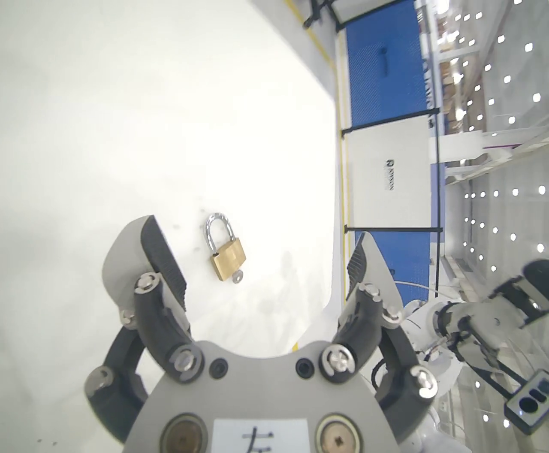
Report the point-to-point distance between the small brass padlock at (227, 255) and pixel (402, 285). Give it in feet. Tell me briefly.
approx 10.8 feet
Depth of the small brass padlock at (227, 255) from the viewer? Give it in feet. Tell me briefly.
About 0.8 feet.
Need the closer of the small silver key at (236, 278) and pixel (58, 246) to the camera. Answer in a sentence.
Pixel (58, 246) is nearer.
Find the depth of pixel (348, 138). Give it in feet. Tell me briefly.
About 10.0 feet from the camera.
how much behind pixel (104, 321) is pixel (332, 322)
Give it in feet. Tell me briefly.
Just about 8.6 feet.
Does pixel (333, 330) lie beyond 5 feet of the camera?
Yep.
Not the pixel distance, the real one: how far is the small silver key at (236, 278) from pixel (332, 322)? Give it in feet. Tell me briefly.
Close to 9.6 feet.
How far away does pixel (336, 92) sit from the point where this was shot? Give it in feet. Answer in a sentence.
Its depth is about 9.2 feet.
